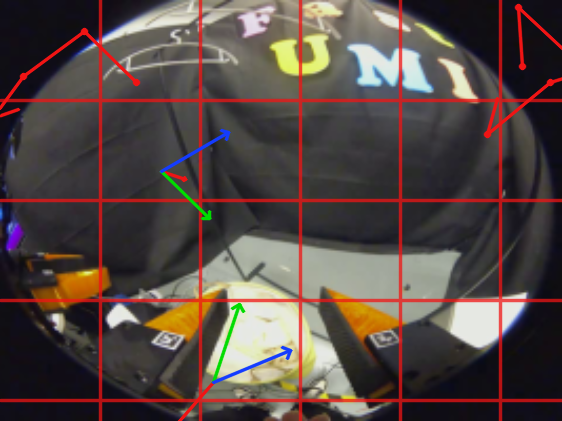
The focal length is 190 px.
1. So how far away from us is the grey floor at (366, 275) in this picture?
98.5 cm
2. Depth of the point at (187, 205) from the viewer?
106.0 cm
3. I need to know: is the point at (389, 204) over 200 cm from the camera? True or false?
false
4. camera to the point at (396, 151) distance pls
70.9 cm
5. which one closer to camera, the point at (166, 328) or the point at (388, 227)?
the point at (166, 328)
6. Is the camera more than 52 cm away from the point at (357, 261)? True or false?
true
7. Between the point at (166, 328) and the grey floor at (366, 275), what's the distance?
114.4 cm
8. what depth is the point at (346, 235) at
118.5 cm
